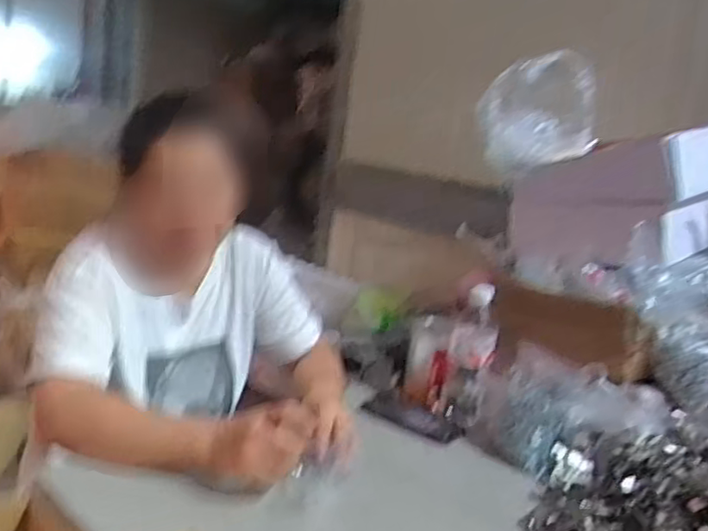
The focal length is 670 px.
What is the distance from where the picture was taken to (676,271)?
104.1 centimetres

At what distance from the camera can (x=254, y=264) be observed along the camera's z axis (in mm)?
1139

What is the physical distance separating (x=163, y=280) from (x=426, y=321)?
17.37 inches

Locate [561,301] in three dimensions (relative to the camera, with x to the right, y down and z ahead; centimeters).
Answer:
(30.4, 5.2, 98.1)

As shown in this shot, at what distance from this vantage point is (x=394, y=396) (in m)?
1.19

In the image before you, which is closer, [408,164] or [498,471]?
[498,471]

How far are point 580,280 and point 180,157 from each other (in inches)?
26.14

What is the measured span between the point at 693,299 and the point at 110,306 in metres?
0.86

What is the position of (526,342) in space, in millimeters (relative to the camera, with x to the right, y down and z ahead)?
(267, 120, 1040)

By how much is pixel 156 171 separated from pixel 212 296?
9.28 inches

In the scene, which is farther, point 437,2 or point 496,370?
point 437,2

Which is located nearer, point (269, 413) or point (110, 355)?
point (269, 413)

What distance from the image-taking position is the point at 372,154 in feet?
5.57

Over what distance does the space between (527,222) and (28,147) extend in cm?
192.5

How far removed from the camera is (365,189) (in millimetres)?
1719

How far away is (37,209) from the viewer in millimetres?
2360

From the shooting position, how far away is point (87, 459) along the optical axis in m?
0.82

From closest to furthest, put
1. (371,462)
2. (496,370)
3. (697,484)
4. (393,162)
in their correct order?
(697,484)
(371,462)
(496,370)
(393,162)

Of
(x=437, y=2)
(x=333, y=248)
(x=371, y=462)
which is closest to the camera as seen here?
(x=371, y=462)

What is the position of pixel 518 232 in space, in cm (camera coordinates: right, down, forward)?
(29.1, -5.9, 118.6)

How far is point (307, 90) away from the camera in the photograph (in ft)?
9.45

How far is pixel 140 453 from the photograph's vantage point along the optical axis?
812 mm

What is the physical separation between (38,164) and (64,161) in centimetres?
9.6
